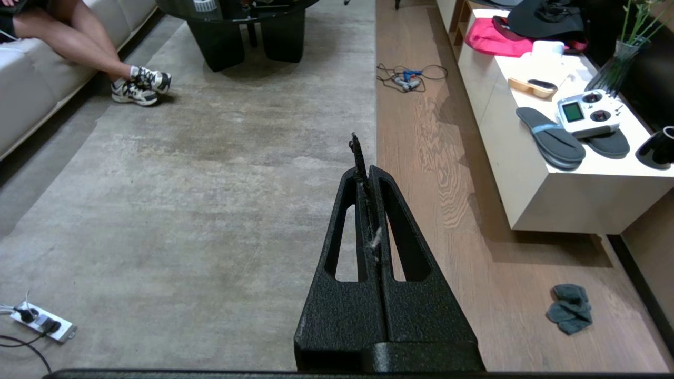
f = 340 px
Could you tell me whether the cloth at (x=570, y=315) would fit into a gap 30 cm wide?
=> Yes.
